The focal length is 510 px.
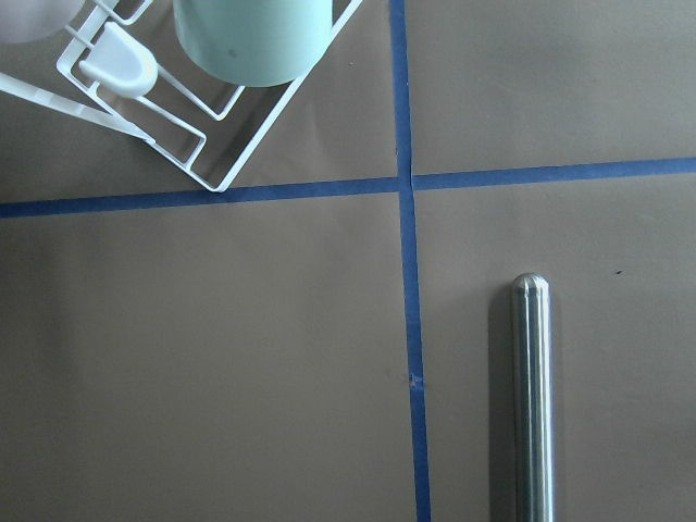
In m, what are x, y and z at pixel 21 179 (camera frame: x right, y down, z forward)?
(-0.223, -0.057, 0.344)

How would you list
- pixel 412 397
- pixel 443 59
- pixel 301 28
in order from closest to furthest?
pixel 301 28
pixel 443 59
pixel 412 397

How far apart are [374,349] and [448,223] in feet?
0.324

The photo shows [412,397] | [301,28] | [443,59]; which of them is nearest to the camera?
[301,28]

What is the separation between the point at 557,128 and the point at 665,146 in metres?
0.070

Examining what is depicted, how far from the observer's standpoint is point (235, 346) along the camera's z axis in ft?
1.146

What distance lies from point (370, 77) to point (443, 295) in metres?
0.151

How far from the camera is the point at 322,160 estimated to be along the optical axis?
33.6 cm

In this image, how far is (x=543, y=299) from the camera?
32.3cm

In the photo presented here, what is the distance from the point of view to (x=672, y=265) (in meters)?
0.333

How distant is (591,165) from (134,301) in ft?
1.047

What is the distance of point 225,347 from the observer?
0.349 metres

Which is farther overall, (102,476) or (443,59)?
(102,476)

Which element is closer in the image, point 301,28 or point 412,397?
point 301,28

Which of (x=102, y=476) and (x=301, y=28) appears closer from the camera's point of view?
(x=301, y=28)

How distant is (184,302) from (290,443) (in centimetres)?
12.3

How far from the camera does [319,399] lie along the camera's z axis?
350 mm

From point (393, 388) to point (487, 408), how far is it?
6.6cm

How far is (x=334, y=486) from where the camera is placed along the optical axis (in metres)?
0.355

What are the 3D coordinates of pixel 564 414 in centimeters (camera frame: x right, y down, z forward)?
(14.8, 10.3, 34.5)

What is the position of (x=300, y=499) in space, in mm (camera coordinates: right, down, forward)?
(-34, 167, 357)

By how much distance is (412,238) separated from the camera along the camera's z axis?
338mm

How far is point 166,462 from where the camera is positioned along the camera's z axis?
35.8 centimetres
